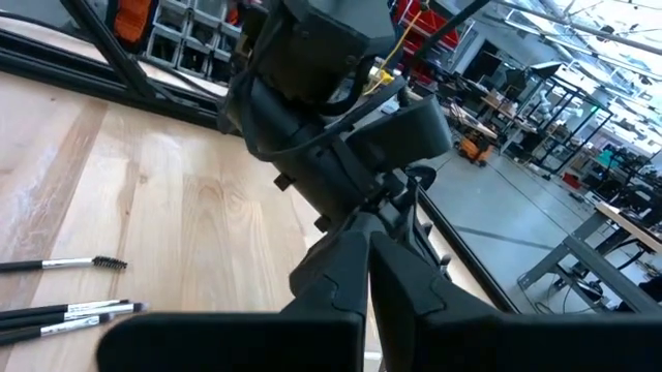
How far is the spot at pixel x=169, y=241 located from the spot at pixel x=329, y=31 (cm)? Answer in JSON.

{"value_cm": 24.8}

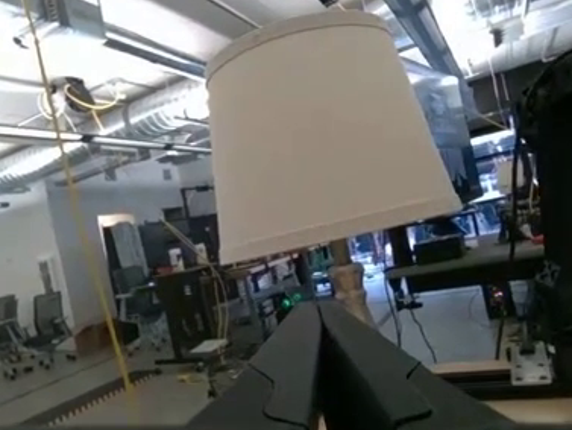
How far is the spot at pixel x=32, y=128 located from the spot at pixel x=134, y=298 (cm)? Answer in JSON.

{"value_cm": 201.6}

